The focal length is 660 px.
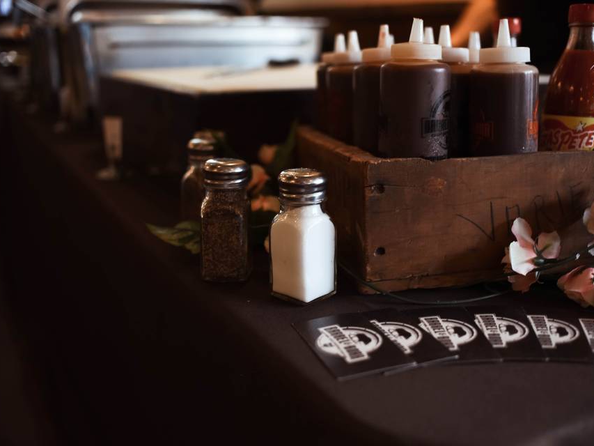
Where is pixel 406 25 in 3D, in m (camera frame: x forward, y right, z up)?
(2.97, 0.49, 0.88)

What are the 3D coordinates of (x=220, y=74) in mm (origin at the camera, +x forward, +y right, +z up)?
(1644, -189, 368)

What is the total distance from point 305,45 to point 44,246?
1120 millimetres

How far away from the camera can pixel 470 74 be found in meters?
0.83

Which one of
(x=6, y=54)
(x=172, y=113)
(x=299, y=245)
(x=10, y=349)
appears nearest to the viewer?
(x=299, y=245)

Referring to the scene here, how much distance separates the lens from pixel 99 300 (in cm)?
133

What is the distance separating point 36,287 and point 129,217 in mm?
1084

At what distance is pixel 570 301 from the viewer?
2.62 ft

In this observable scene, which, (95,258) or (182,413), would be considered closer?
(182,413)

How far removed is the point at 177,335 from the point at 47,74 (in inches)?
95.1

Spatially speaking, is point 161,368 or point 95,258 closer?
point 161,368

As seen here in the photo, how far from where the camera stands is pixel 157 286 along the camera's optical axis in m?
0.98

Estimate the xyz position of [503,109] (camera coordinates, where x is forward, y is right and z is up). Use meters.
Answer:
(0.80, 0.25, 0.14)

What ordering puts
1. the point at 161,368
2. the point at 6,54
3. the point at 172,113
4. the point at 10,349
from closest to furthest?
the point at 161,368 → the point at 172,113 → the point at 10,349 → the point at 6,54

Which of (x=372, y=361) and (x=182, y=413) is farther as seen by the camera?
(x=182, y=413)

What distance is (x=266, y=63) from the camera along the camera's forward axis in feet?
7.13

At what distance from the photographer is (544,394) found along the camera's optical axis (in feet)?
1.90

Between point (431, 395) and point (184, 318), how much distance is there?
0.40 metres

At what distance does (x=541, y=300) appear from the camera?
0.81 m

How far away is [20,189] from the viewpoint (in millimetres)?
2691

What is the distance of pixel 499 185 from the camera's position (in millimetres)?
827

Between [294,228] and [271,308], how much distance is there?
105mm

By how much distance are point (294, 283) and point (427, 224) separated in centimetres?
18
